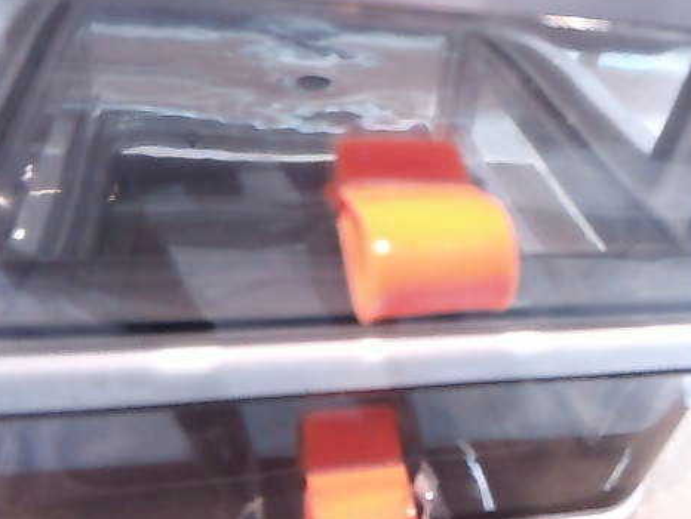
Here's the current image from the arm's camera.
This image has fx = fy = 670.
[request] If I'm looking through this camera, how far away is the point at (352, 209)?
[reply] 9.1 cm
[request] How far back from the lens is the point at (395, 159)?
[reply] 9.5 cm
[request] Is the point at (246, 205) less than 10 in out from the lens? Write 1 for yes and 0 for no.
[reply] 1
